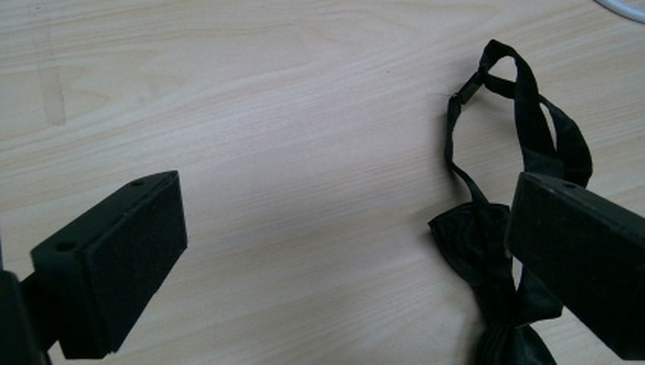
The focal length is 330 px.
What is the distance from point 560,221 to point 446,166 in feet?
0.361

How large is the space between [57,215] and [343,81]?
16.4 cm

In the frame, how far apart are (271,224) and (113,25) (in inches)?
5.79

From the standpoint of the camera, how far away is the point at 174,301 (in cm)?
15.7

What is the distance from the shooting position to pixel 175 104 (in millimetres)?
180

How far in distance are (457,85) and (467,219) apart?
0.084 meters

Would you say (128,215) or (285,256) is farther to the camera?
(285,256)

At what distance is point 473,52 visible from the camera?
20.2 centimetres

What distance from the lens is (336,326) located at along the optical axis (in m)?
0.160

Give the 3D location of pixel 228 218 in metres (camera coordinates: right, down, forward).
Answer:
(-0.048, 0.018, 0.168)

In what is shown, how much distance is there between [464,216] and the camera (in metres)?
0.163

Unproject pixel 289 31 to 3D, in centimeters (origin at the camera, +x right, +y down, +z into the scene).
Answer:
(-2.0, -9.0, 19.6)

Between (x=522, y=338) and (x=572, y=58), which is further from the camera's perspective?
(x=572, y=58)

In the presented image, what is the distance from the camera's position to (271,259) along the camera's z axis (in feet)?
0.542

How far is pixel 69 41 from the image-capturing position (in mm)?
183

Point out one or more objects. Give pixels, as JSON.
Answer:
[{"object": "bow tie", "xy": [487, 234]}]

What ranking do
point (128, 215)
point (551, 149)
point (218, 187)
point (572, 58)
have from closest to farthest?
1. point (128, 215)
2. point (551, 149)
3. point (218, 187)
4. point (572, 58)

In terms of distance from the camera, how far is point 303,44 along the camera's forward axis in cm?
19.5
